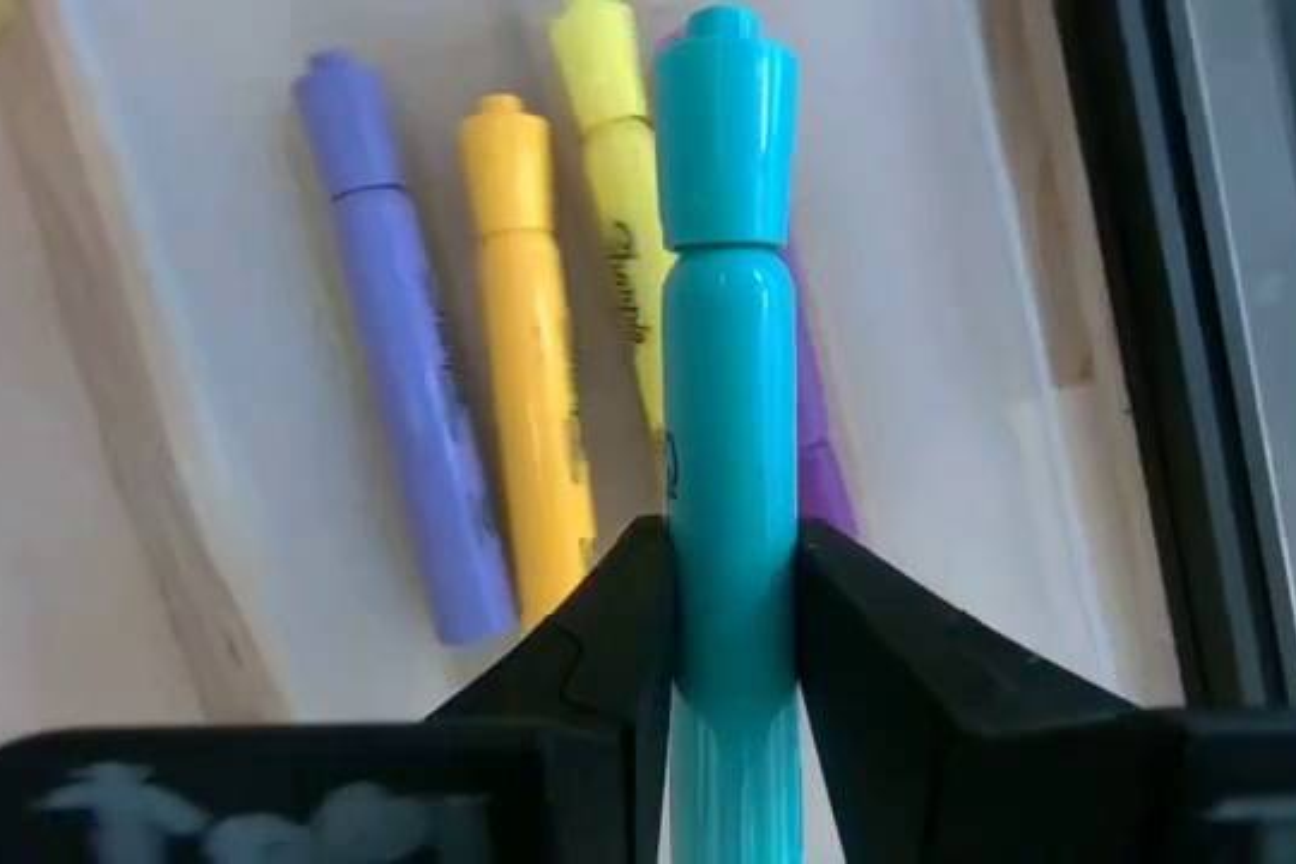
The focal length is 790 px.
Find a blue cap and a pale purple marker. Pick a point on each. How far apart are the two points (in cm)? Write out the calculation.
Blue cap: pixel (726, 73), depth: about 9.0 cm
Pale purple marker: pixel (342, 97), depth: about 15.7 cm
Difference across the image: about 7.7 cm
Depth difference = 15.7 - 9.0 = 6.7 cm
Straight-line distance = sqrt(difference across the image^2 + depth difference^2) = sqrt(7.7^2 + 6.7^2) = 10.2 cm
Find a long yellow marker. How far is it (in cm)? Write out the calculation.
Position in the image: (548, 502)
Edges: (490, 363), (569, 353)
Span in the image = sqrt((569 - 490)^2 + (363 - 353)^2) = 80 px
True span: about 1.7 cm
Depth = focal length * true span / span in the image = 790 * 1.7 / 80 = 16.8 cm
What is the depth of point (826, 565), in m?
0.089
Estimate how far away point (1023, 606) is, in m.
0.208
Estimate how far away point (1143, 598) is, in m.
0.216
